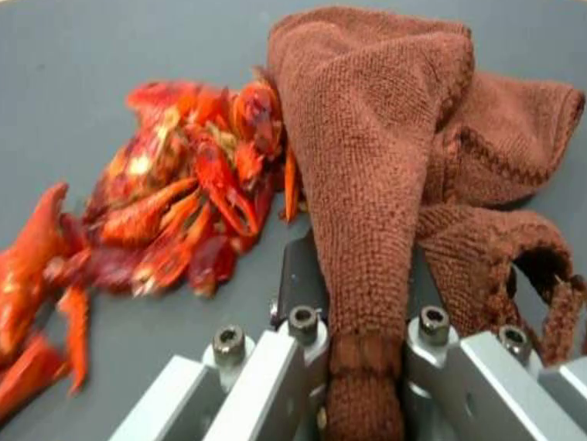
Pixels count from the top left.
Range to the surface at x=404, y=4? That's 28.8 cm.
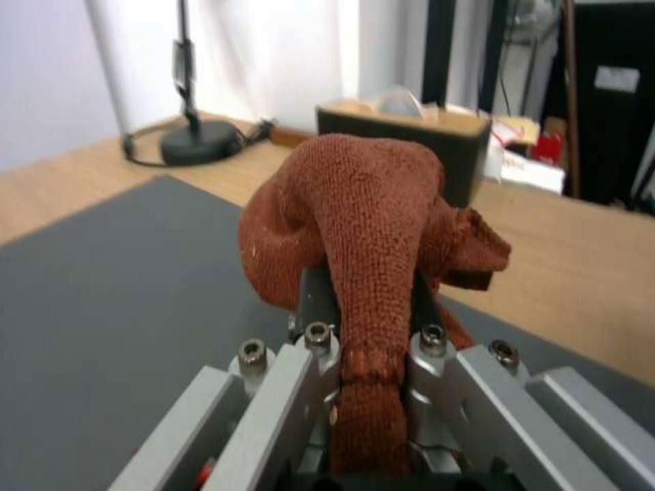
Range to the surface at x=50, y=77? That's 91.4 cm.
